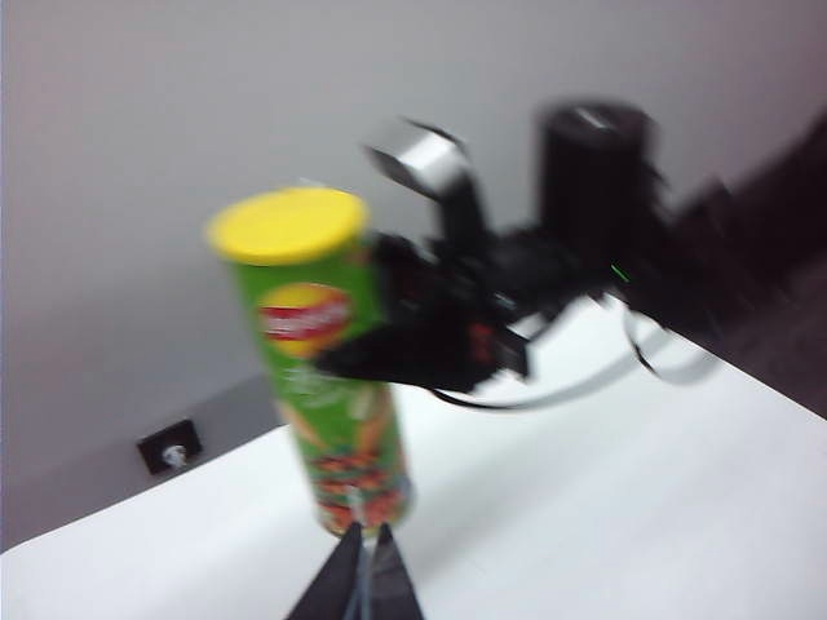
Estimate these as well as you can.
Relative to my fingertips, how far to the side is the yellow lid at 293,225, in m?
left: 0.055 meters

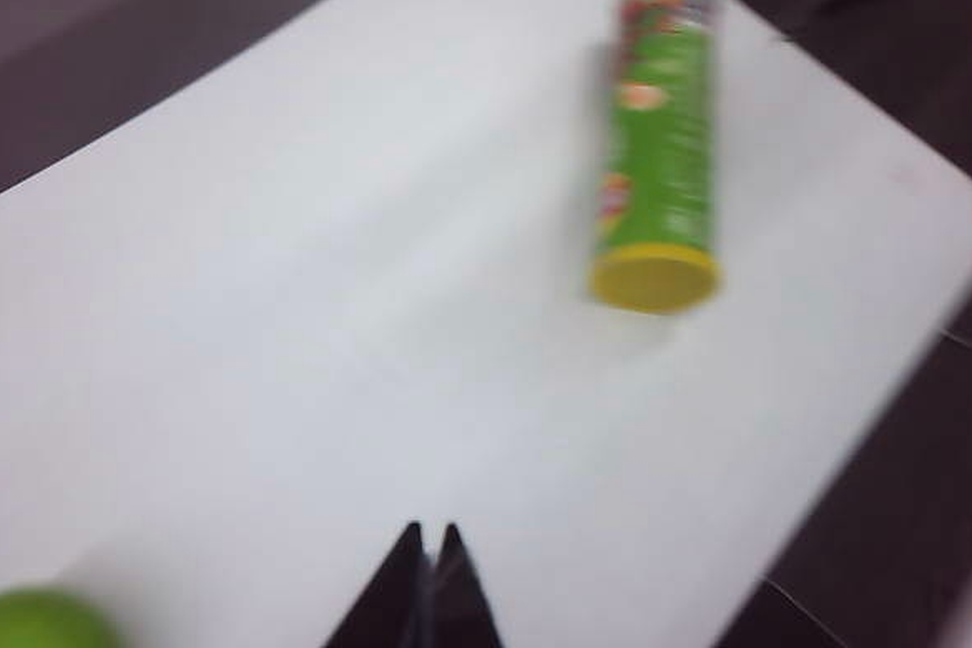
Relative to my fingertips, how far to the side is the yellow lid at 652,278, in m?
right: 0.084 meters

